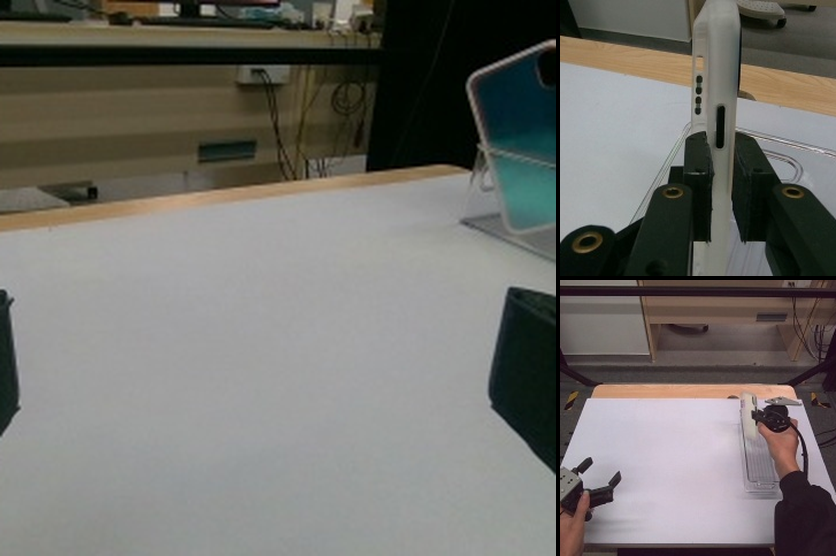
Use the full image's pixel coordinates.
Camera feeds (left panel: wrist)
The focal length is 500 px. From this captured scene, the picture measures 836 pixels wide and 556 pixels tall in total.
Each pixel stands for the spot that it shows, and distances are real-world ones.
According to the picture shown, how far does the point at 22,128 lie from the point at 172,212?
103.5 centimetres

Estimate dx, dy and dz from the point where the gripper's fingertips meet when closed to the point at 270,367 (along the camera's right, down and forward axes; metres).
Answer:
(0.004, 0.040, 0.157)

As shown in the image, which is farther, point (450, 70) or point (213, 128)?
point (213, 128)

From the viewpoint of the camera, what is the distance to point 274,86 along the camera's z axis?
1.605 m

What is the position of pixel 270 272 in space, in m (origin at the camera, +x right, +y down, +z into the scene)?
(-0.007, -0.004, 0.371)

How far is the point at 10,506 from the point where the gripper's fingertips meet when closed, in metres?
0.134

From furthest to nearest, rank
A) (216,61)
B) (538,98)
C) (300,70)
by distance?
1. (300,70)
2. (216,61)
3. (538,98)

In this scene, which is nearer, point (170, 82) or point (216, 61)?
point (216, 61)

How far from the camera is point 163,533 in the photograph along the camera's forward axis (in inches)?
6.94

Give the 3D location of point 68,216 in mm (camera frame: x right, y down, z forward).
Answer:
(-208, -61, 474)

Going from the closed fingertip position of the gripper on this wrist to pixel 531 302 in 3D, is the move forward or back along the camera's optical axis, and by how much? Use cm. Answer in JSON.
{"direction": "back", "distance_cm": 1.8}

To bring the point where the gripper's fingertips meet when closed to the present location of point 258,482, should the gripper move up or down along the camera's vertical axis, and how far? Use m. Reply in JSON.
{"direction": "down", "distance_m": 0.075}

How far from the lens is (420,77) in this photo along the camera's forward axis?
4.719 feet

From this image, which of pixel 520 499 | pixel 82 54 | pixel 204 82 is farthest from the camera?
pixel 204 82

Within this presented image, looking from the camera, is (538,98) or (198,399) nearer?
(198,399)

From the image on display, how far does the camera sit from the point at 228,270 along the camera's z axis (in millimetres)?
366

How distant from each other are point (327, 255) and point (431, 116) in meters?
1.176

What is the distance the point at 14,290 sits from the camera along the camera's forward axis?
306 mm

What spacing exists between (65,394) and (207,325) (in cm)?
9.6

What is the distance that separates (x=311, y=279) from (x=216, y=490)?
0.643 ft

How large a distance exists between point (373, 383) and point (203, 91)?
1.384 metres

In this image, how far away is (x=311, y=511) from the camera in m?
0.195

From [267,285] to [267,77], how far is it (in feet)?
4.456

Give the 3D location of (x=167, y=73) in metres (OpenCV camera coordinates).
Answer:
(-0.314, -0.585, 1.399)

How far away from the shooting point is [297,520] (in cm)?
19.1

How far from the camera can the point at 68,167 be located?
1367 mm

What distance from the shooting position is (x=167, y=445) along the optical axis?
212mm
